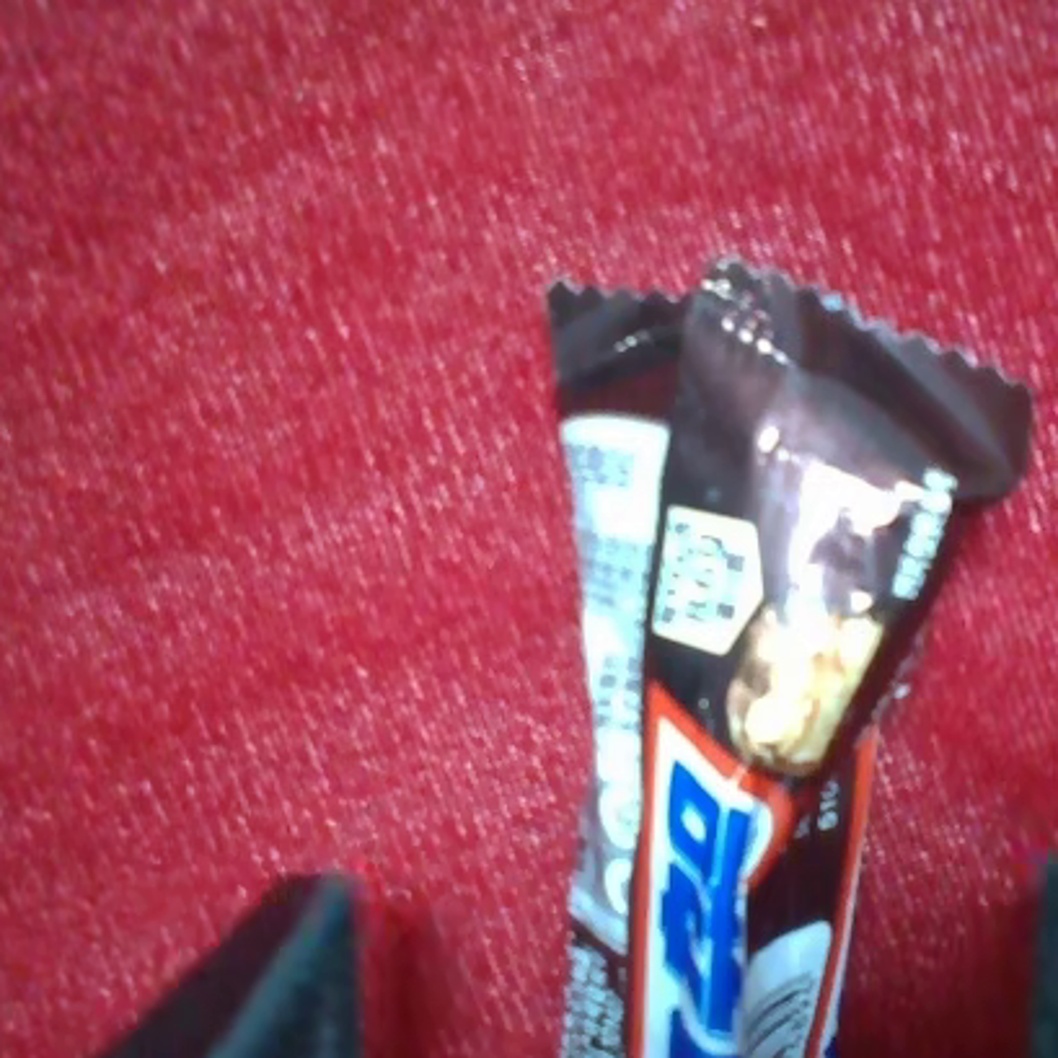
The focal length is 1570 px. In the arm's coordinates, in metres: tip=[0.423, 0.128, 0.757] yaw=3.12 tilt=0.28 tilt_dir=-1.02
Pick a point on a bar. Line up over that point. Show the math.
Bar: at (754, 810)
Going straight down, the gripper lands at: (672, 966)
Gap right in the picture ≈ 0.006 m
Gap up in the picture ≈ 0.015 m
Picture right, in the arm's axes = (cos(yaw), sin(yaw)) = (cos(3.12), sin(3.12)) = (-1.000, 0.022)
Picture up, in the arm's axes = (-sin(yaw), cos(yaw)) = (-0.022, -1.000)
Move = gap right × picture right + gap up × picture up = 0.006 × (-1.000, 0.022) + 0.015 × (-0.022, -1.000) = (-0.006, -0.015) m
Goal = tip + move = (0.423, 0.128) + (-0.006, -0.015) = (0.417, 0.113) m
Length of the move = √((-0.006)² + (-0.015)²) = 0.016 m
Lined up before the move (within 0.02 m)? 0.016 < 0.02, so yes
